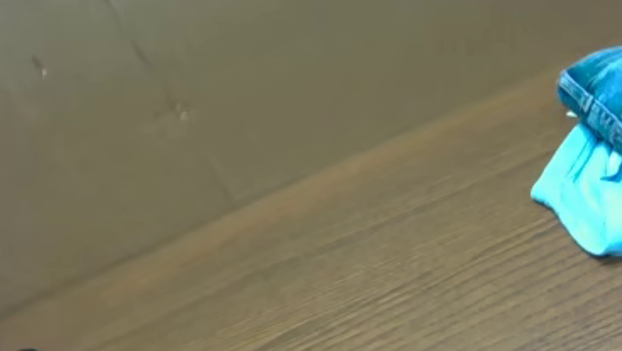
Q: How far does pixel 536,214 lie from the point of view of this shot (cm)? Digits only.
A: 39.9
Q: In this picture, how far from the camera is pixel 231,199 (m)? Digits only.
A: 0.646
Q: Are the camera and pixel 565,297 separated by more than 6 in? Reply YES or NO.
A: YES
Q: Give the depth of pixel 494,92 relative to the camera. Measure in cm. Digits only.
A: 61.2
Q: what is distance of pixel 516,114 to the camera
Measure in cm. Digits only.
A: 54.4
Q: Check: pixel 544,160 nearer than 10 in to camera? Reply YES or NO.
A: NO
